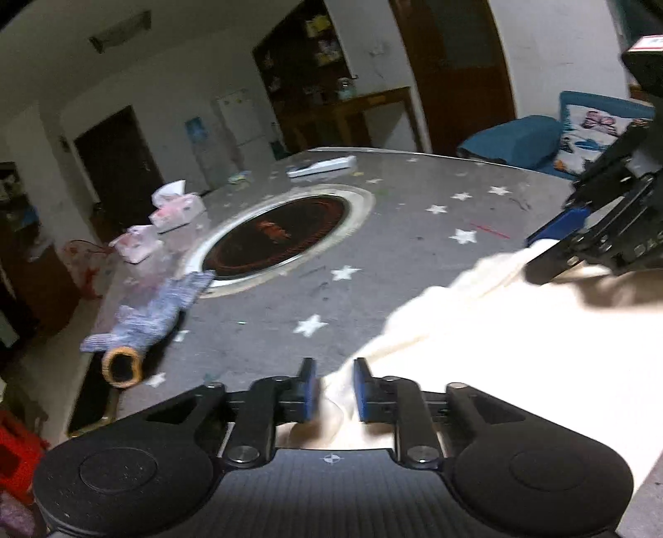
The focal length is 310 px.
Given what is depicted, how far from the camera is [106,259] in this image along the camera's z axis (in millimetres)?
2689

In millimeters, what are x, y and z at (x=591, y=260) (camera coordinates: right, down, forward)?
(154, -19, 135)

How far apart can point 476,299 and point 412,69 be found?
2.494 metres

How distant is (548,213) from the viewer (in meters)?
0.270

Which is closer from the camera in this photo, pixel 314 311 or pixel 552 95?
pixel 314 311

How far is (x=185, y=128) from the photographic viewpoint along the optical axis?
12.228ft

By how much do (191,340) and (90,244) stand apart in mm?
3951

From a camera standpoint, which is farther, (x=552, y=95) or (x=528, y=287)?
(x=552, y=95)

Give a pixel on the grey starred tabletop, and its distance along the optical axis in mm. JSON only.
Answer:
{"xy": [414, 231], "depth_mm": 320}

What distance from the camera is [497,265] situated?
21.3 cm

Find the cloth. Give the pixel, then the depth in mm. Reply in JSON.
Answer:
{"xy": [497, 352], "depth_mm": 162}

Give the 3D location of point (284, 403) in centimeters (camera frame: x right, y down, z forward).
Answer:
(-1.6, 3.8, 9.8)

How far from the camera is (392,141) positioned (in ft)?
8.686

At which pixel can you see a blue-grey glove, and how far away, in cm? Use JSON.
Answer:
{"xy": [153, 314], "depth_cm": 31.2}

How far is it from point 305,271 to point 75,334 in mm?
3128

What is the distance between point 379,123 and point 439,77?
83.8 centimetres

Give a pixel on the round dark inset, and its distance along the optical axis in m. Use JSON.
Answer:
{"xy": [273, 236], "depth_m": 0.449}

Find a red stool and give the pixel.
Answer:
(16, 451)

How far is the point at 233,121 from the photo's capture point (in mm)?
3737

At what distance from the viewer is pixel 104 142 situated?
3158 millimetres

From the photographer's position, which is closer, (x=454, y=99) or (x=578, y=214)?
(x=578, y=214)

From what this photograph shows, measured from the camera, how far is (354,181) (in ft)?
1.767
